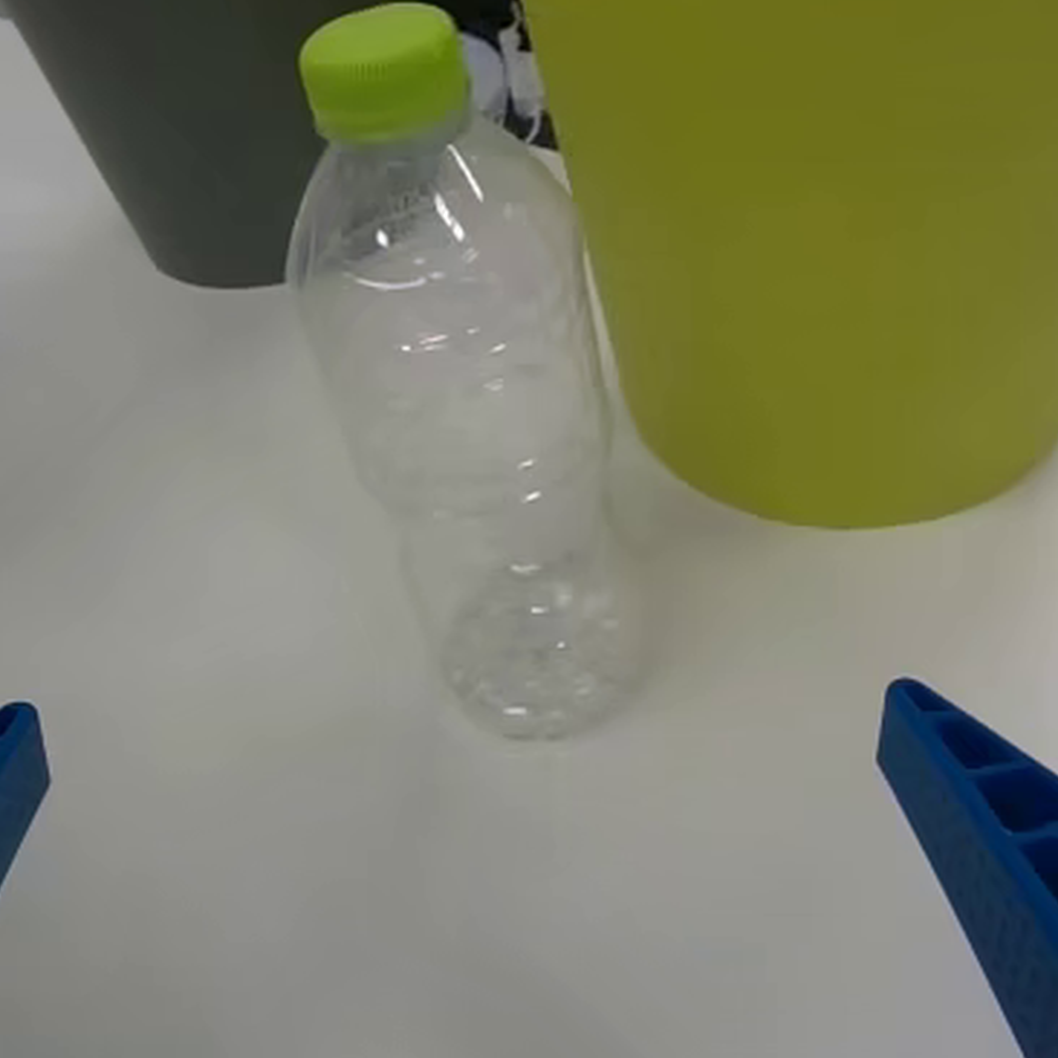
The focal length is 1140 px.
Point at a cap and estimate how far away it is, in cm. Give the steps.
Pixel: (385, 73)
Opposite edges: (307, 94), (464, 55)
Apparent size = √((464 - 307)² + (94 - 55)²) = 162 px
Actual size ≈ 3.1 cm
Depth = focal length × actual size / apparent size = 1140 × 3.1 / 162 = 21.8 cm
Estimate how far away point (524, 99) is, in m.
2.10
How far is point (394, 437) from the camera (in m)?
0.25
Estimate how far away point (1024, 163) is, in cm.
26.3
